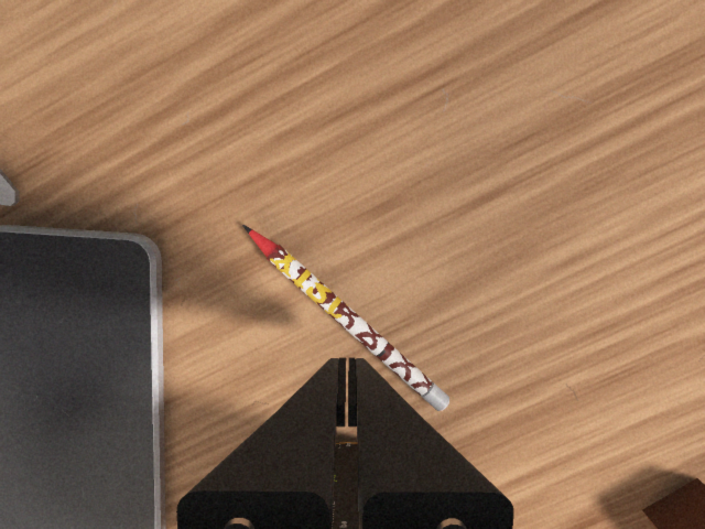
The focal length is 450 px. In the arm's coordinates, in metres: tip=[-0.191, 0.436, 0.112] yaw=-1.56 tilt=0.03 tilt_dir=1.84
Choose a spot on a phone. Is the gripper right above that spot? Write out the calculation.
Phone: pixel (80, 380)
Spot straight below the gripper: (349, 338)
Gap right in the image ≈ -0.113 m
Gap up in the image ≈ -0.018 m
Image right, in the arm's axes = (cos(yaw), sin(yaw)) = (cos(-1.56), sin(-1.56)) = (0.011, -1.000)
Image up, in the arm's axes = (-sin(yaw), cos(yaw)) = (1.000, 0.011)
Move = gap right × image right + gap up × image up = -0.113 × (0.011, -1.000) + (-0.018) × (1.000, 0.011) = (-0.019, 0.113) m
Target = tip + move = (-0.191, 0.436) + (-0.019, 0.113) = (-0.210, 0.549) m
Distance to move = √((-0.019)² + 0.113²) = 0.115 m
Lined up (within 0.02 m)? 0.115 ≥ 0.02, so no
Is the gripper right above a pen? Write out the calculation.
Pen: pixel (350, 321)
Spot straight below the gripper: (349, 338)
Gap right in the image ≈ 0.001 m
Gap up in the image ≈ 0.010 m
Image right, in the arm's axes = (cos(yaw), sin(yaw)) = (cos(-1.56), sin(-1.56)) = (0.011, -1.000)
Image up, in the arm's axes = (-sin(yaw), cos(yaw)) = (1.000, 0.011)
Move = gap right × image right + gap up × image up = 0.001 × (0.011, -1.000) + 0.010 × (1.000, 0.011) = (0.010, -0.001) m
Target = tip + move = (-0.191, 0.436) + (0.010, -0.001) = (-0.181, 0.435) m
Distance to move = √(0.010² + (-0.001)²) = 0.010 m
Lined up (within 0.02 m)? 0.010 < 0.02, so yes
